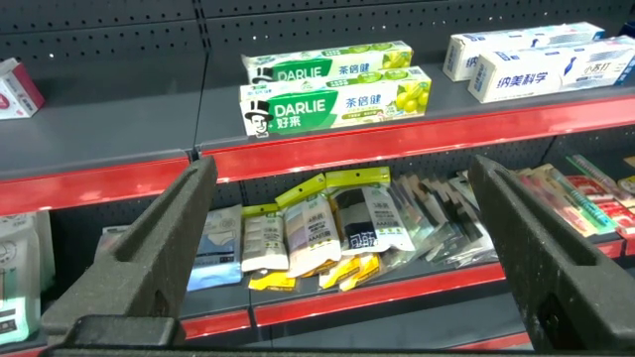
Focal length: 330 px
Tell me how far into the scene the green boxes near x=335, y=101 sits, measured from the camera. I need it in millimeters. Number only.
382

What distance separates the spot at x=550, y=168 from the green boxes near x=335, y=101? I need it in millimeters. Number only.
880

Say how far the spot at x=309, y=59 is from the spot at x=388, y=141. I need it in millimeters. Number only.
152

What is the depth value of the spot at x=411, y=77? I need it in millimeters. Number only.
389

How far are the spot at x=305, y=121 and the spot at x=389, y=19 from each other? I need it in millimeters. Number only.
378

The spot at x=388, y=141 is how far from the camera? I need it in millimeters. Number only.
416

